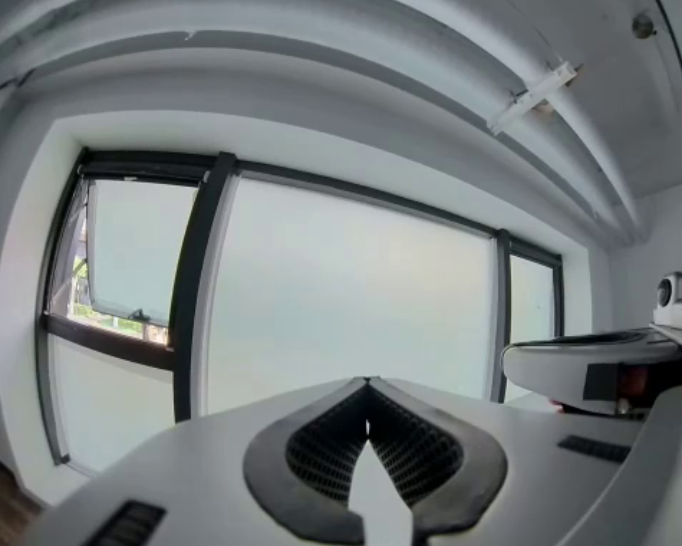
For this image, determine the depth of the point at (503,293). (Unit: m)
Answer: It's about 1.125 metres away.
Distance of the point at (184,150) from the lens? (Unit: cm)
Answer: 81.5 centimetres or so.
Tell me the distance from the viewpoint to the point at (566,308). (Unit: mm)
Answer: About 1237 millimetres.
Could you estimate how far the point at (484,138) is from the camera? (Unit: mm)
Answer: I'd say 788 millimetres.
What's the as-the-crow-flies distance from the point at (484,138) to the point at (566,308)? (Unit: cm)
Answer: approx 158.9 centimetres
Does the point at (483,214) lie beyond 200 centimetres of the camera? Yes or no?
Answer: No
